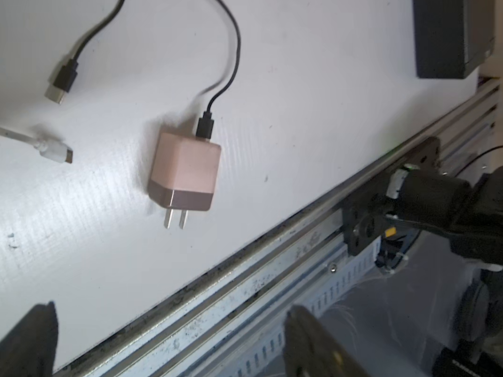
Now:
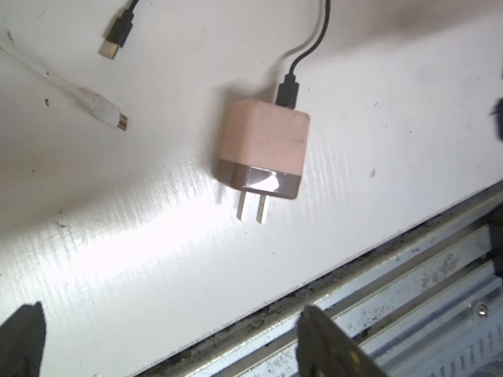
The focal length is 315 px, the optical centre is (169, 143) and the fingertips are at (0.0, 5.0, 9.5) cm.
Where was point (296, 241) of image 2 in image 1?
[207, 235]
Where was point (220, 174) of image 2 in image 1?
[151, 193]
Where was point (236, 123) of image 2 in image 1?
[165, 155]
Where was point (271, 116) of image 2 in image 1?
[192, 149]
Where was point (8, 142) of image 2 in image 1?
out of view
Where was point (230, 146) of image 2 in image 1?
[160, 173]
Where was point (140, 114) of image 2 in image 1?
[84, 147]
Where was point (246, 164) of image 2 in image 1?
[172, 188]
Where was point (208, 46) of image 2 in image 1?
[142, 87]
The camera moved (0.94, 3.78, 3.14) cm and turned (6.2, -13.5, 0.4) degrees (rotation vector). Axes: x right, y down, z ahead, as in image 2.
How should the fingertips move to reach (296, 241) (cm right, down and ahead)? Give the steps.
In image 1: (207, 235)
Lens distortion: small
With the camera's turn undone = (207, 235) rotated by (-6.2, 13.5, -0.4) degrees = (290, 280)
Shift in y = 280 − 241 = 39 px
Pixels from centre = 280 − 143 = 137 px
Depth = (focal length × move down − pixels from centre × move ahead) ÷ shift = (315 × 3.78 − 137 × 3.14) ÷ 39 = (1190.7 − 430.18) ÷ 39 = 760.52 ÷ 39 = 19.5 cm
Right of the camera ≈ 7.8 cm
Down from the camera ≈ 5.7 cm
Offset = (right, down, depth) − fingertips = (7.8, 5.7, 19.5) − (0.0, 5.0, 9.5) = (7.8, 0.7, 10.0) cm
Between the fingers? no
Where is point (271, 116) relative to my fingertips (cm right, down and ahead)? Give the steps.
In image 1: (192, 149)
Lens distortion: small
With the camera's turn undone = (192, 149) rotated by (-6.2, 13.5, -0.4) degrees = (270, 184)
Shift in y = 184 − 116 = 68 px
Pixels from centre = 184 − 143 = 41 px
Depth = (focal length × move down − pixels from centre × move ahead) ÷ shift = (315 × 3.78 − 41 × 3.14) ÷ 68 = (1190.7 − 128.74) ÷ 68 = 1061.96 ÷ 68 = 15.6 cm
Right of the camera = (x − centre x) × depth ÷ focal length = (271 − 169) × 15.6 ÷ 315 = 5.1 cm
Down from the camera = (y − centre y) × depth ÷ focal length = (116 − 143) × 15.6 ÷ 315 = -1.3 cm
Offset = (right, down, depth) − fingertips = (5.1, -1.3, 15.6) − (0.0, 5.0, 9.5) = (5.1, -6.3, 6.1) cm
Between the fingers? no
